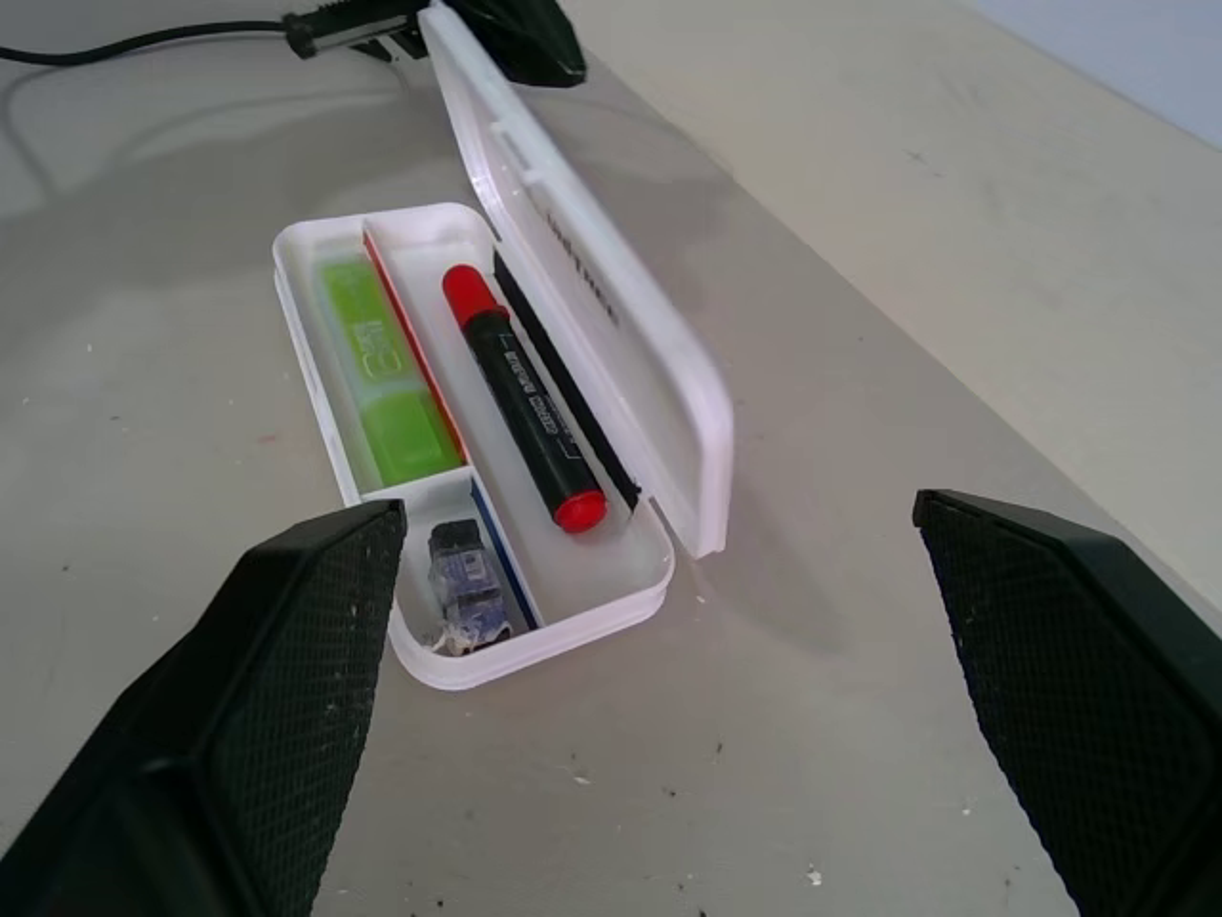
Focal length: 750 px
Input: i need the depth for the black strip seen at (520, 304)
Use inches.
Output: 11.3 in
Input: Can I get the width of the lime-green highlighter in inches?
Output: 1.0 in
Input: How far is the lime-green highlighter from me, looking through this camera in inches?
Output: 9.4 in
Input: Based on this photo, what's the distance between the black strip seen at (520, 304) and the lime-green highlighter seen at (405, 428) in inches?
Output: 3.0 in
